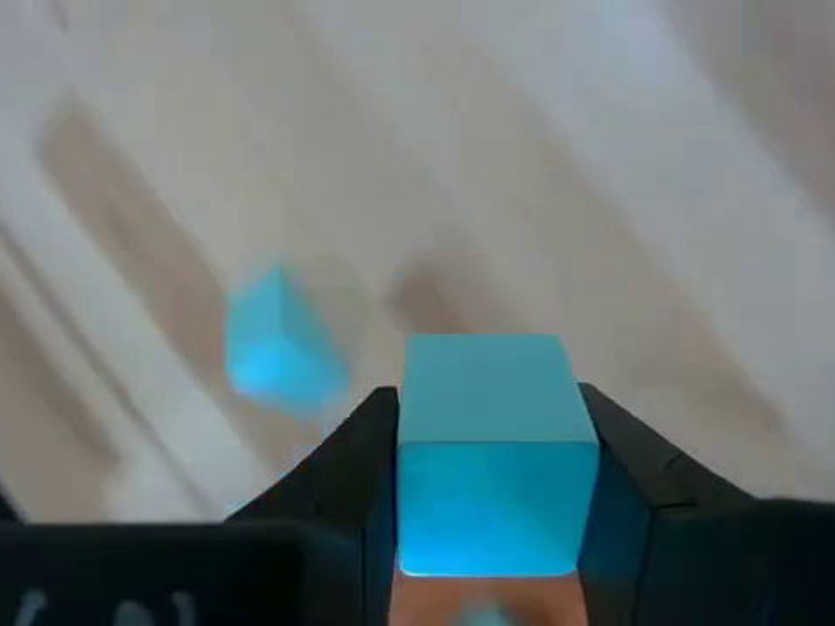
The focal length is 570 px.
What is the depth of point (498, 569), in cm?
8.3
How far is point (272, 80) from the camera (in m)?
0.209
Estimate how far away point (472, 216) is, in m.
0.197
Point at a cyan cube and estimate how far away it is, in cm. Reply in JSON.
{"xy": [496, 432], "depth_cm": 7.7}
